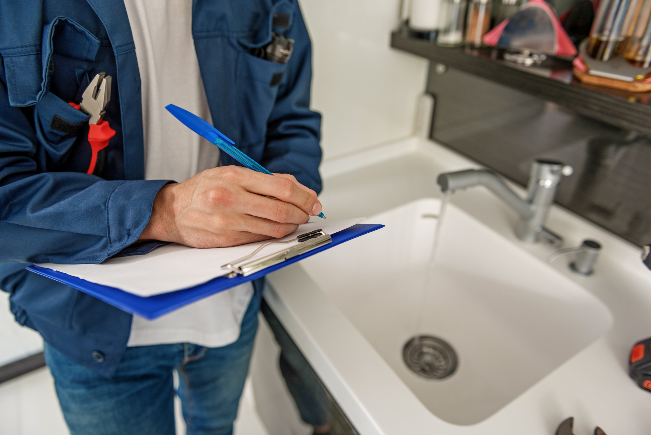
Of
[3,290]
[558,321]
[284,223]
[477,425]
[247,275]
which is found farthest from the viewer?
[558,321]

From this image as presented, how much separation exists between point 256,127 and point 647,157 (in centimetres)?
80

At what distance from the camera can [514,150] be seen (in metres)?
1.13

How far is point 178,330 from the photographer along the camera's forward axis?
0.83 m

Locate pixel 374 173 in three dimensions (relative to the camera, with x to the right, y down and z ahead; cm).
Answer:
(15, -13, 129)

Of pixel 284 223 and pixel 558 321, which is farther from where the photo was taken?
pixel 558 321

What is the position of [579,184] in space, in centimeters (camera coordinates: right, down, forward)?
(62, -8, 101)

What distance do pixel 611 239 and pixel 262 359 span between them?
3.14 ft

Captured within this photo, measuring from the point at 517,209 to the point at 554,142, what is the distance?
0.70 feet

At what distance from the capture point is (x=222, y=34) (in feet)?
2.32

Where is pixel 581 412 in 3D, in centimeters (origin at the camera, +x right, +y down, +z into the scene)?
(41, 31, 66)

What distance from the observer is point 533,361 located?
3.08ft

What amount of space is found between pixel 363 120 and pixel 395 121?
13 cm

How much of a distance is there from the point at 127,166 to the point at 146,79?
148mm

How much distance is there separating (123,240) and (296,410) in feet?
2.23

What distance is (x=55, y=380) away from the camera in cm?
83

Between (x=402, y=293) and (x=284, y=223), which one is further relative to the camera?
(x=402, y=293)

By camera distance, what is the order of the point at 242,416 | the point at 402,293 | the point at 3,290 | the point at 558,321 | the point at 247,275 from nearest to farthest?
the point at 247,275, the point at 3,290, the point at 558,321, the point at 402,293, the point at 242,416

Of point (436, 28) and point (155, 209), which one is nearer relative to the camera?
point (155, 209)

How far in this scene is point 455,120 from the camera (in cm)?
127

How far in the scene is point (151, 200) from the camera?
1.75 feet

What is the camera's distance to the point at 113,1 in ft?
1.91

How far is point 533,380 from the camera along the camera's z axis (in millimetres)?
903
